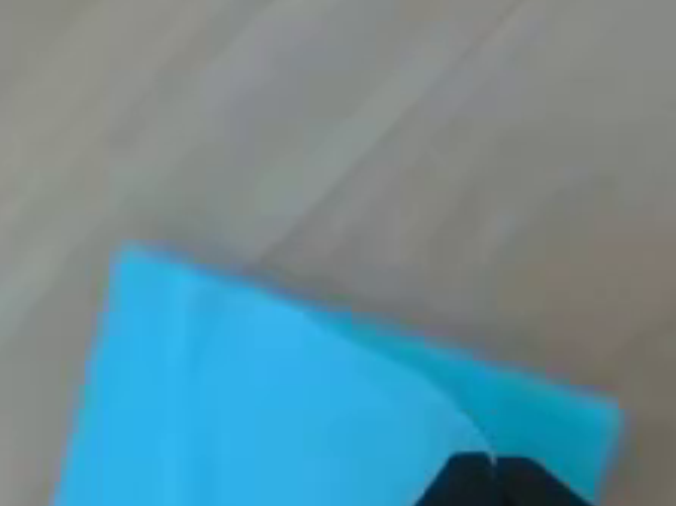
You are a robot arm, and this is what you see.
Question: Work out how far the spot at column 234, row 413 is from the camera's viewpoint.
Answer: approximately 145 millimetres

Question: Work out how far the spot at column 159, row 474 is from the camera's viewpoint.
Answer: approximately 148 millimetres

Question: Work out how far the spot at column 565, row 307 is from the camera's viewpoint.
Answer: approximately 140 millimetres

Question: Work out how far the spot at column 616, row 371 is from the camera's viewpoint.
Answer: approximately 139 millimetres

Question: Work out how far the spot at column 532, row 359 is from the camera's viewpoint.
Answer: approximately 141 millimetres

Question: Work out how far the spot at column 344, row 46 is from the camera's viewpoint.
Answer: approximately 145 millimetres

